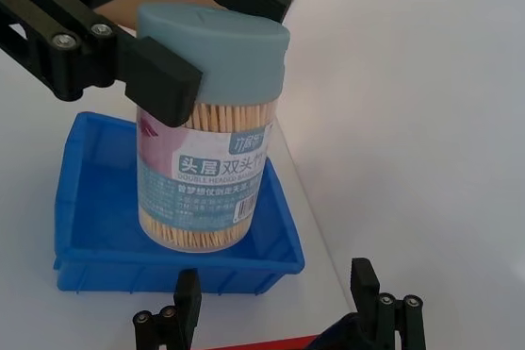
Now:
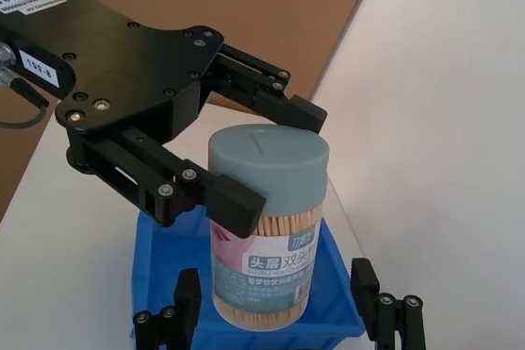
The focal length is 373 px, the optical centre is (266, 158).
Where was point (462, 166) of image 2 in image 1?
[411, 115]
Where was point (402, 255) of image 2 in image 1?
[345, 201]
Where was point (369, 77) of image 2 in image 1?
[328, 23]
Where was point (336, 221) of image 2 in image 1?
[283, 167]
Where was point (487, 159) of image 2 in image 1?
[436, 108]
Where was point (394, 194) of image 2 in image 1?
[342, 142]
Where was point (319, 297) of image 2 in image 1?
[261, 237]
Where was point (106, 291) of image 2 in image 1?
[28, 220]
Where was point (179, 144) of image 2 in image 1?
hidden
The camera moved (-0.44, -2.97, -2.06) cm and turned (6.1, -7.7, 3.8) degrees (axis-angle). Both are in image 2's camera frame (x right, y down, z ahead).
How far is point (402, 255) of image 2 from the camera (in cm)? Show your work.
In image 1: (345, 201)
Lens distortion: small
Without the rotation = (345, 201) rotated by (-6.1, 7.7, -3.8) degrees = (405, 237)
Disparity in y = 237 − 255 = -18 px
Pixels from centre = 237 − 158 = 79 px
Depth = (focal length × move down − pixels from centre × move ahead) / disparity = (373 × (-2.97) − 79 × (-2.06)) / (-18) = (-1107.81 − (-162.74)) / (-18) = -945.07 / (-18) = 52.5 cm
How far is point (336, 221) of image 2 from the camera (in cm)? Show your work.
In image 1: (283, 167)
Lens distortion: small
Without the rotation = (283, 167) rotated by (-6.1, 7.7, -3.8) degrees = (336, 205)
Disparity in y = 205 − 221 = -16 px
Pixels from centre = 205 − 158 = 47 px
Depth = (focal length × move down − pixels from centre × move ahead) / disparity = (373 × (-2.97) − 47 × (-2.06)) / (-16) = (-1107.81 − (-96.82)) / (-16) = -1010.99 / (-16) = 63.2 cm
